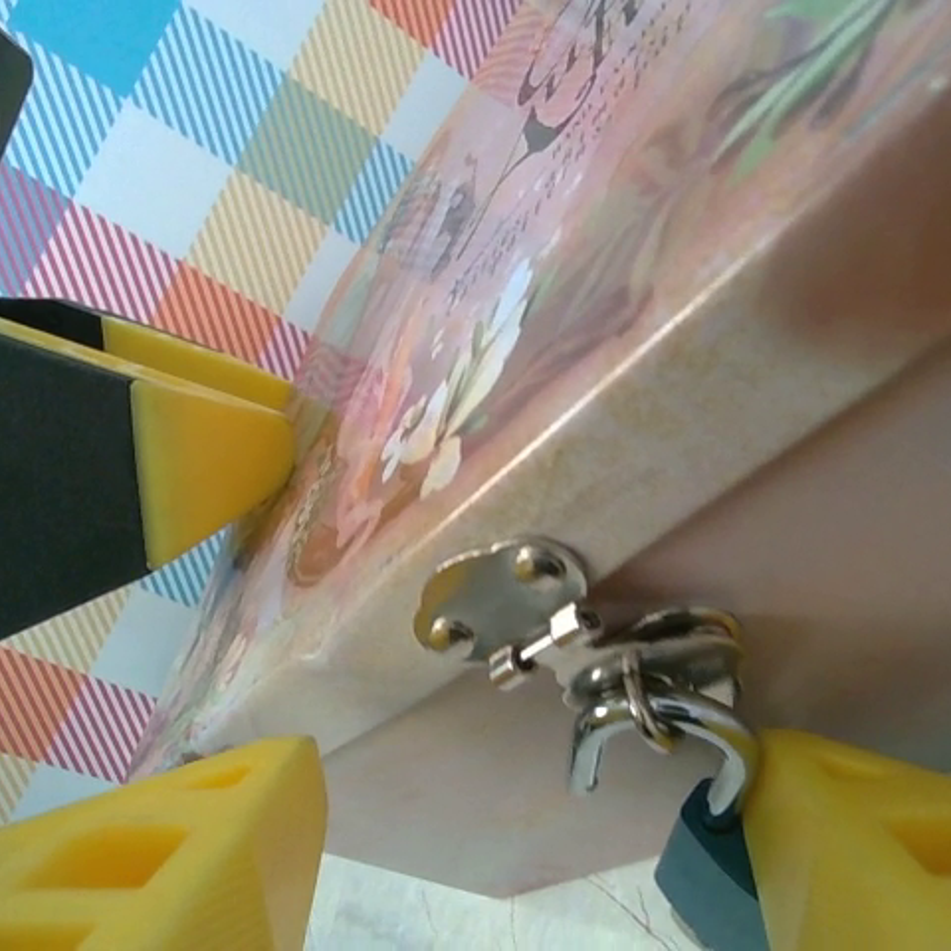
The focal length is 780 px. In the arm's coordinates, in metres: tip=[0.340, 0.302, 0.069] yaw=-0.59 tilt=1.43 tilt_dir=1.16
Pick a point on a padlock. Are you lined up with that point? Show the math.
Padlock: at (702, 868)
Where the gripper would land, going straight down: (570, 788)
Offset right in the image ≈ 0.006 m
Offset up in the image ≈ -0.007 m
Image right, in the arm's axes = (cos(yaw), sin(yaw)) = (cos(-0.59), sin(-0.59)) = (0.831, -0.556)
Image up, in the arm's axes = (-sin(yaw), cos(yaw)) = (0.556, 0.831)
Move = offset right · image right + offset up · image up = 0.006 · (0.831, -0.556) + (-0.007) · (0.556, 0.831) = (0.001, -0.009) m
New position = tip + move = (0.340, 0.302) + (0.001, -0.009) = (0.341, 0.293) m
Distance to move = √(0.001² + (-0.009)²) = 0.009 m
Lined up (within 0.02 m)? 0.009 < 0.02, so yes
